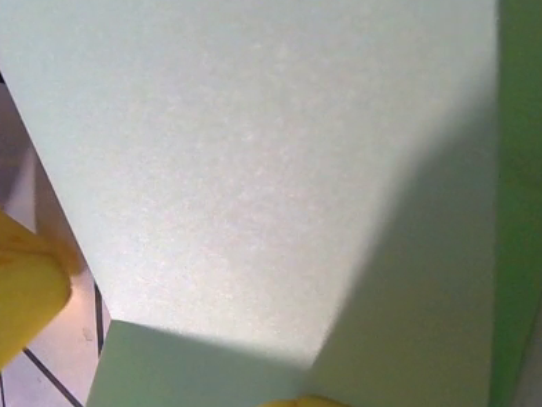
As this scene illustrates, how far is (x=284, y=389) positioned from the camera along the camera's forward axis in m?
0.09

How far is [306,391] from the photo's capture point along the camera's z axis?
90 mm

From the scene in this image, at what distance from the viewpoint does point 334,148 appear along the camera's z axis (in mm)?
68

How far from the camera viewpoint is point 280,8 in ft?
0.21

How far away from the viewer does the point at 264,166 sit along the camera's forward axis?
3.05 inches

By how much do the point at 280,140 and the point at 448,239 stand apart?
0.99 inches

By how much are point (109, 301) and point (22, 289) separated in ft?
0.09

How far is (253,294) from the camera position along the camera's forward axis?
0.09 meters

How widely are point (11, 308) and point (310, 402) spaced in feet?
0.30

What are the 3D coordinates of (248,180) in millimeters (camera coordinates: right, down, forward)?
(-3, -3, 80)

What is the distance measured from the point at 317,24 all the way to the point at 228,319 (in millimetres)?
57

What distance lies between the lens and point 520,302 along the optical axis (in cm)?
6.1

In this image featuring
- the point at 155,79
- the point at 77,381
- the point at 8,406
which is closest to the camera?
the point at 155,79

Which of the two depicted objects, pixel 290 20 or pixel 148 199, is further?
pixel 148 199

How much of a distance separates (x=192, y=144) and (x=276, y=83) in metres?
0.02

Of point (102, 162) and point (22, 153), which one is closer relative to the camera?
point (102, 162)

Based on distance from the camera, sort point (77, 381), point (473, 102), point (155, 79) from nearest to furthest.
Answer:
point (473, 102) < point (155, 79) < point (77, 381)

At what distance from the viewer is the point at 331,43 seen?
6.2 cm

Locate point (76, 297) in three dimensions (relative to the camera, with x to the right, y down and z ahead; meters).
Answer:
(-0.058, 0.028, 0.161)

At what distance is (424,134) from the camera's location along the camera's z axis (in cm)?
6.0

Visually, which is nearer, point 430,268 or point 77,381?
point 430,268

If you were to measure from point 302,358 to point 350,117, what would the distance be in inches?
1.66

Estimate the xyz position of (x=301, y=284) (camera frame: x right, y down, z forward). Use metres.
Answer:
(0.005, 0.012, 0.082)
